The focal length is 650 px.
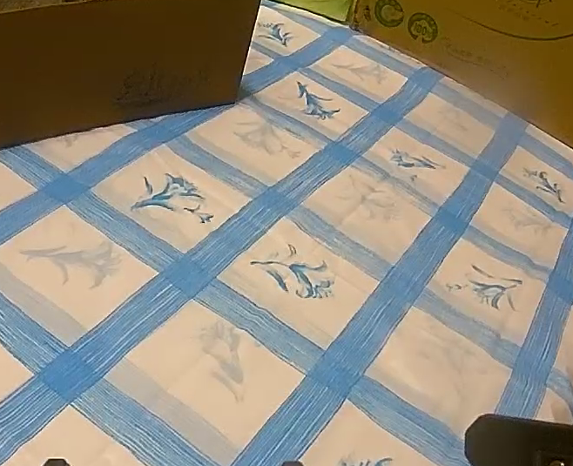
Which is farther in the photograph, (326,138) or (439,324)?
(326,138)

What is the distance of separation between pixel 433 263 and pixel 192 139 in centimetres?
21.9

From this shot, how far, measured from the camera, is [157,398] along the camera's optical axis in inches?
13.58

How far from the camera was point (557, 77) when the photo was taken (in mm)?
709

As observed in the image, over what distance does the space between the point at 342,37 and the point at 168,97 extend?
0.302 m

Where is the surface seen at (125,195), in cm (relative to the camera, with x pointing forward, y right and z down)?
(46.3, -11.6, -2.8)

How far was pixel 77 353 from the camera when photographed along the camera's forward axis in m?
0.353

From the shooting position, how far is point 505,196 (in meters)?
0.607

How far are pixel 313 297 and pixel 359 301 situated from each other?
3.4 centimetres

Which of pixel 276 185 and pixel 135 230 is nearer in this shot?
pixel 135 230

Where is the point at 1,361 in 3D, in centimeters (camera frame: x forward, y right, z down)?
(33.3, -15.8, 7.0)

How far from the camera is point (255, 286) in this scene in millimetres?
430

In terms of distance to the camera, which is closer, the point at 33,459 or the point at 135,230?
the point at 33,459

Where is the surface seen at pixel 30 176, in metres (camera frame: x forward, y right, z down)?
(0.453, -0.186, -0.045)

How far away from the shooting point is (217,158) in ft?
1.724

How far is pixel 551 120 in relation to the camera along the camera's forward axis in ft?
2.420

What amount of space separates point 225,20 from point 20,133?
19.2 centimetres

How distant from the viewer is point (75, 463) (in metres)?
0.302

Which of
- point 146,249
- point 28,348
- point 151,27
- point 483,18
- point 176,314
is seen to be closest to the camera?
point 28,348

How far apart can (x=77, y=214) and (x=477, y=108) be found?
0.487m

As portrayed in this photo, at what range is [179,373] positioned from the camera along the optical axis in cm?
36.3

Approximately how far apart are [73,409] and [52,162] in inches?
8.60

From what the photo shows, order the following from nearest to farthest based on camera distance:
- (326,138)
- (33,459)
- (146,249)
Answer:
1. (33,459)
2. (146,249)
3. (326,138)
